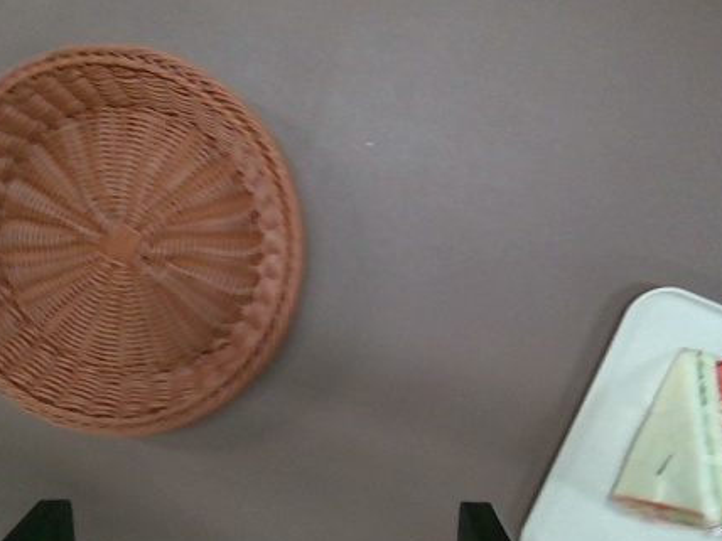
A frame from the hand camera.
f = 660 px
From this vantage point, how far off is pixel (569, 51), in cm? Round it. Approx. 52 centimetres.
Taking depth into account, what's the distance between pixel (530, 401) and pixel (123, 371), in cm? Round it. Approx. 34 centimetres.
Camera-to-pixel (530, 401) range, in cm? Round it. Approx. 55 centimetres.
What's the depth to pixel (618, 150), in cm? Round it. Approx. 53 centimetres.
